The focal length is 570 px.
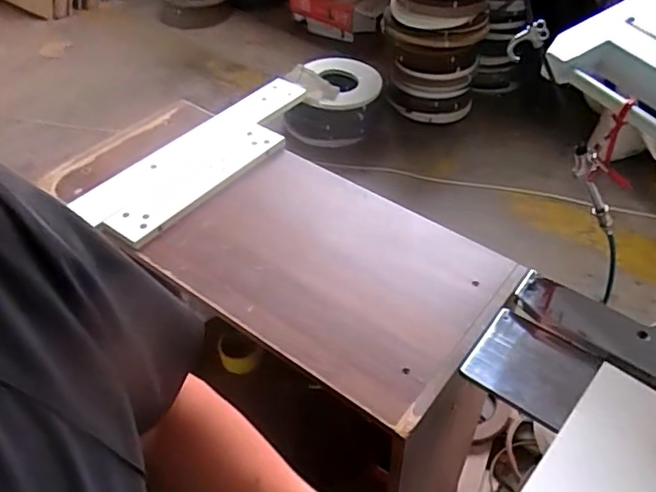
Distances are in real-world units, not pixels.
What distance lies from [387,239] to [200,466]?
534mm

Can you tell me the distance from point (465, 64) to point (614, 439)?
226.4 cm

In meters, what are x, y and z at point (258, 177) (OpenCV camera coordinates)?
(-0.132, -0.131, 1.111)

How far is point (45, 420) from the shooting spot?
0.233 metres

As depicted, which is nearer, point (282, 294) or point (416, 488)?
point (282, 294)

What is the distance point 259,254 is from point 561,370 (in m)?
0.486

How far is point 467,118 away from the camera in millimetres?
2750

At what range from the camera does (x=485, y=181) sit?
2509 millimetres

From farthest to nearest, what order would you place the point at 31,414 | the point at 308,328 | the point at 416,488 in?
1. the point at 416,488
2. the point at 308,328
3. the point at 31,414

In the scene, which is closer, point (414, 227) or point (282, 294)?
point (282, 294)

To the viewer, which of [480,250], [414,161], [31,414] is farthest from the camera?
[414,161]

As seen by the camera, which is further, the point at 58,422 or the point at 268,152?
the point at 268,152

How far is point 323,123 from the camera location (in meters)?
2.640

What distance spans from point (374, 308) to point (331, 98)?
6.436ft

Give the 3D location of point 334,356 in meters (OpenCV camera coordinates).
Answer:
(0.009, 0.153, 0.795)

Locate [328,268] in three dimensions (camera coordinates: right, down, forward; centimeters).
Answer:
(0.2, 3.6, 91.1)

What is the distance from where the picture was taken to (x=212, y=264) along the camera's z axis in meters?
0.921

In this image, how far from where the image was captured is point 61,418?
239mm

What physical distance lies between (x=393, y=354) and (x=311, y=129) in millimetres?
1992

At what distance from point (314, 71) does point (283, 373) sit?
6.031ft

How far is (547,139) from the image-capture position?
8.857ft

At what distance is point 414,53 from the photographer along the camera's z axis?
2748 mm

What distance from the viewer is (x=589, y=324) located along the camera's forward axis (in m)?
0.803
